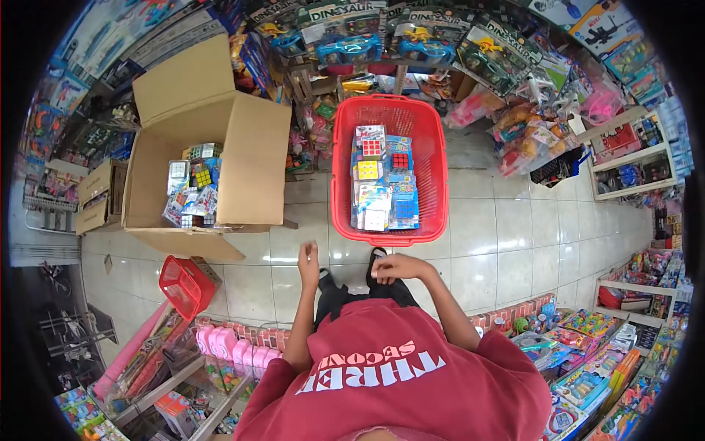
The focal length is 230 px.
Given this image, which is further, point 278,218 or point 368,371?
point 278,218

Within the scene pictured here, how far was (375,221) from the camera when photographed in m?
0.641

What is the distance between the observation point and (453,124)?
1.069 meters

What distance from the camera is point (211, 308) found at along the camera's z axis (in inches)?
56.14

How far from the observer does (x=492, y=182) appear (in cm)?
143.9

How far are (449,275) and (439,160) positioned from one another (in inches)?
41.48

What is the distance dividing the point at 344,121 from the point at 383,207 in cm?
27.1

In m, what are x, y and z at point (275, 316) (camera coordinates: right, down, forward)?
(-0.555, 0.622, 1.418)

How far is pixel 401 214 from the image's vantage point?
644mm

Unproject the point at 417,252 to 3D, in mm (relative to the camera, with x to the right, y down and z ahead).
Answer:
(386, 161, 1362)

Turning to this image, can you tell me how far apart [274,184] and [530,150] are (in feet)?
3.552

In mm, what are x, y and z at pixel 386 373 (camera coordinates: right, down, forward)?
(34, 162, 211)

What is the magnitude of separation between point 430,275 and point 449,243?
1057 millimetres

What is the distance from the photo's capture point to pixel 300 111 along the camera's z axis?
1036 millimetres

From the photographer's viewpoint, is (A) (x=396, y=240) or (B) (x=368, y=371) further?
(A) (x=396, y=240)

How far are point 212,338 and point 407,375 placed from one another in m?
1.564

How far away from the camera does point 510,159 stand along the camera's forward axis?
3.018ft

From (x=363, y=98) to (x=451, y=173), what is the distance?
42.87 inches

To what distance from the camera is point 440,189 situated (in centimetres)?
55.3

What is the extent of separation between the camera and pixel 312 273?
567 millimetres
